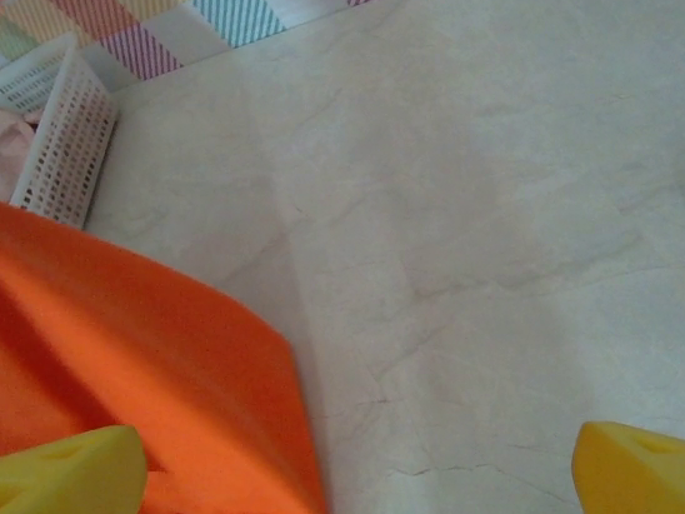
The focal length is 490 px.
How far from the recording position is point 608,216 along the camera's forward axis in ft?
1.06

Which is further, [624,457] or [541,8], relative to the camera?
[541,8]

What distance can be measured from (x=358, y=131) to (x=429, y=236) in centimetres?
14.3

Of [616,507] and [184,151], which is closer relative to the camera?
[616,507]

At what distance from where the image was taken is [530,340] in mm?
317

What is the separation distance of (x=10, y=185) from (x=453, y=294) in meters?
0.59

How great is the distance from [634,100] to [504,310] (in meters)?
0.18

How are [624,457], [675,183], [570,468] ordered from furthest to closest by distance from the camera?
1. [675,183]
2. [570,468]
3. [624,457]

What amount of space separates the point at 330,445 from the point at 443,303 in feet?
0.43

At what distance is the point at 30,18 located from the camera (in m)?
0.65

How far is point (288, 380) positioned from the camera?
1.201ft

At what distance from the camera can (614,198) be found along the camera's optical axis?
12.88 inches

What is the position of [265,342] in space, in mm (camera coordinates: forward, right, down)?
(366, -57, 63)

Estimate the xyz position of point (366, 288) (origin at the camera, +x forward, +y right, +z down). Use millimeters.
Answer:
(394, 20, 25)

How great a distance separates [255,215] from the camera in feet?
1.61

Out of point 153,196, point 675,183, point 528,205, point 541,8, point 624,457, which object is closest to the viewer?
point 624,457

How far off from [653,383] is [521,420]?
7.7cm

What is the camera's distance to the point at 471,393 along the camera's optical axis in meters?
0.32

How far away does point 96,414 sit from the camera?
254 millimetres

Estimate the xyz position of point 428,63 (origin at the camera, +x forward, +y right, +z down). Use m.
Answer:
(0.459, 0.080, -0.181)

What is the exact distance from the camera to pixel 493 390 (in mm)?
316

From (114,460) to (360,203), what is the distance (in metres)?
0.36
